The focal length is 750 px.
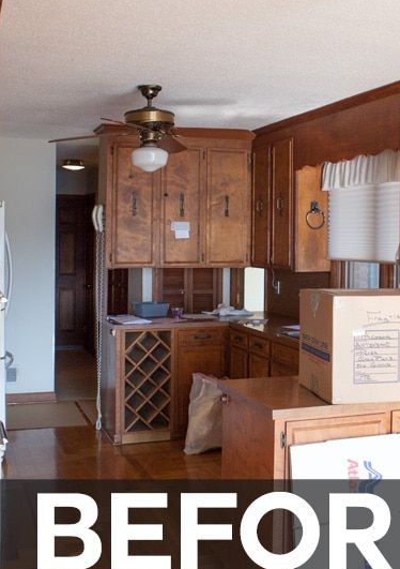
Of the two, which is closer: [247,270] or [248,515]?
[248,515]

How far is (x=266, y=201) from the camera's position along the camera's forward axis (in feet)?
19.5

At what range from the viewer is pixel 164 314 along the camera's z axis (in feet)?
20.1

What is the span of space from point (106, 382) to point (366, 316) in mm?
3388

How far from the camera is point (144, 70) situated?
3.92 meters

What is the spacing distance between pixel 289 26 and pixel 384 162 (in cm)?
161

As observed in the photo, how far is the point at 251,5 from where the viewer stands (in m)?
2.77

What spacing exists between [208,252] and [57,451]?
1.92m

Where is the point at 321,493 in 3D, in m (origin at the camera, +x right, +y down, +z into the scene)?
(0.48, 0.82, 3.03)

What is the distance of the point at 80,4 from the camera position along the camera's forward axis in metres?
2.79

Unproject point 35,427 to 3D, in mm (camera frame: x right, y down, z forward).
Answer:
(-1291, 1113, 6149)

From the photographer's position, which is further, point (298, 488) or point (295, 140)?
point (295, 140)

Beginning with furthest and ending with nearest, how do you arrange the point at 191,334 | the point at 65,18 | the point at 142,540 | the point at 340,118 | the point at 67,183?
1. the point at 67,183
2. the point at 191,334
3. the point at 340,118
4. the point at 142,540
5. the point at 65,18

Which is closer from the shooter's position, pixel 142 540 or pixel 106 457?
pixel 142 540

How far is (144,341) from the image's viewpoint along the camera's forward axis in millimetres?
5747

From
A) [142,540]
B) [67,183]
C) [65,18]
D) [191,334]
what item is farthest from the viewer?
[67,183]

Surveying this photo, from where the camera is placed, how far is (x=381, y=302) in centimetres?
299

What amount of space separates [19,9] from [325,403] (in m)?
1.95

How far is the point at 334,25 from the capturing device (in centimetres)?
301

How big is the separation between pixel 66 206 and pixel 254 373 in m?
5.65

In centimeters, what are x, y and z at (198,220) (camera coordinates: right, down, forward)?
(-1, -53, 614)

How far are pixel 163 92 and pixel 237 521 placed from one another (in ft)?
8.30

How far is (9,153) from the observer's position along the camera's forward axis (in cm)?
670
